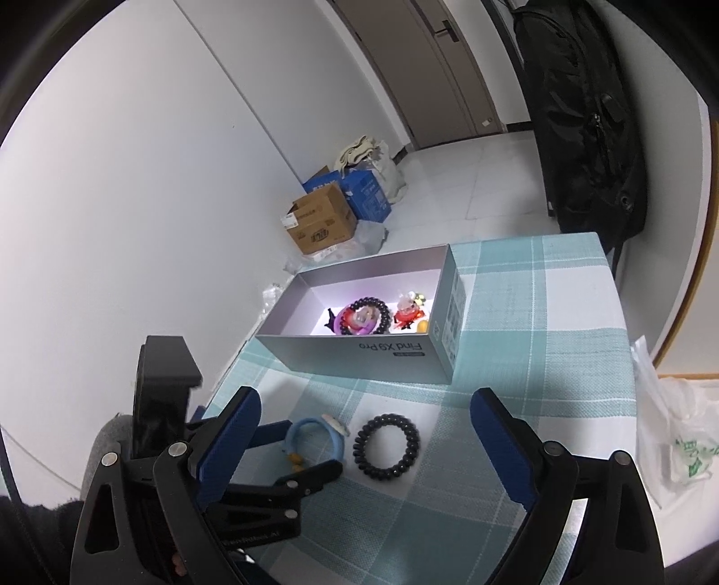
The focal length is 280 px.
- How far off is the spot at x=317, y=377 from whoever took this picture? A rough figure will do.
- 27cm
- depth check: the spot at x=297, y=361 vs the spot at x=425, y=201, which is farther
- the spot at x=425, y=201
- Let me know the depth of the spot at x=473, y=499. A rough figure will do.
- 13cm
- Would you say the spot at x=333, y=169 lies more than 80cm from where the camera is?
- yes
- So which is further, the spot at x=216, y=168 or the spot at x=355, y=421?
- the spot at x=216, y=168
- Distance, the spot at x=473, y=499 to the spot at x=216, y=168? A rough figure will do.
- 127cm
- Next, the distance between the spot at x=333, y=169 and the spot at x=297, y=361. A rough figure will do.
- 151cm
